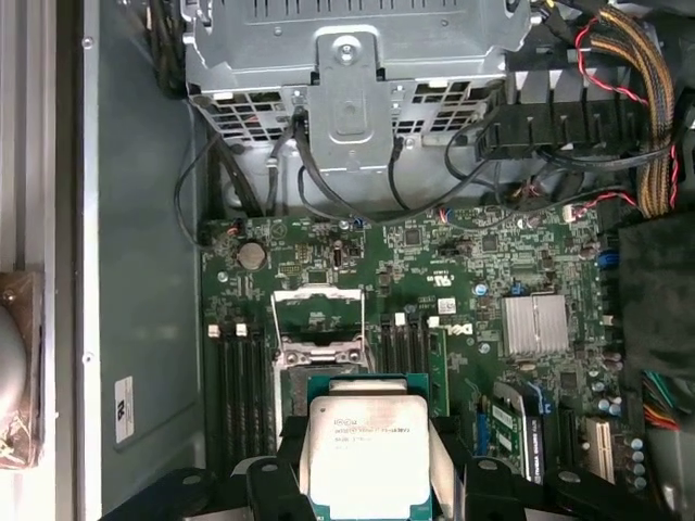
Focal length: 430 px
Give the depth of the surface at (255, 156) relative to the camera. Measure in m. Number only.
0.353
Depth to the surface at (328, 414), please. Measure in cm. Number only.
15.6
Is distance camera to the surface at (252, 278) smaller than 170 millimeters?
Nope.
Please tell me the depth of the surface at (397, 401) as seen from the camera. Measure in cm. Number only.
15.4
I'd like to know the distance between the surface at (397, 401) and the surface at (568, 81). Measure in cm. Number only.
22.0
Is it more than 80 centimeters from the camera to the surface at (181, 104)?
Nope.
